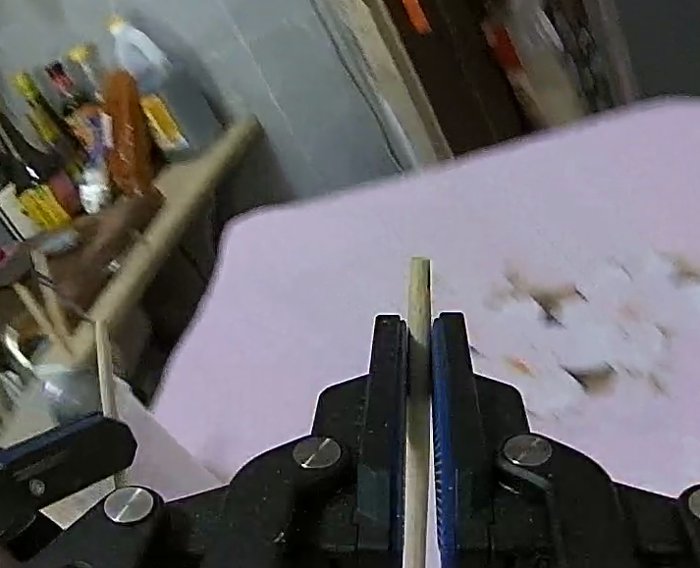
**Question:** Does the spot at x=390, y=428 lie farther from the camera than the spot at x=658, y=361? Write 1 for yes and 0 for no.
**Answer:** 0

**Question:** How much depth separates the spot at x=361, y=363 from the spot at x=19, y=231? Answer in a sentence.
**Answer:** The spot at x=19, y=231 is farther from the camera than the spot at x=361, y=363 by 55.4 cm.

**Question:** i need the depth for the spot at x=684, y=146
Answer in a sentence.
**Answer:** In this image, the depth of the spot at x=684, y=146 is roughly 39.1 cm.

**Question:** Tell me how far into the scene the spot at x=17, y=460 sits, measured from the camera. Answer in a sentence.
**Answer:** The spot at x=17, y=460 is at a depth of 16.0 cm.

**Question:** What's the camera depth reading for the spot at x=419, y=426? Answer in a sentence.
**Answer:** The distance from the camera to the spot at x=419, y=426 is 11.7 cm.

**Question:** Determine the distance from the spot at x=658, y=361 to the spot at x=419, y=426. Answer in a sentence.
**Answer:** The actual distance between the spot at x=658, y=361 and the spot at x=419, y=426 is close to 23.1 cm.

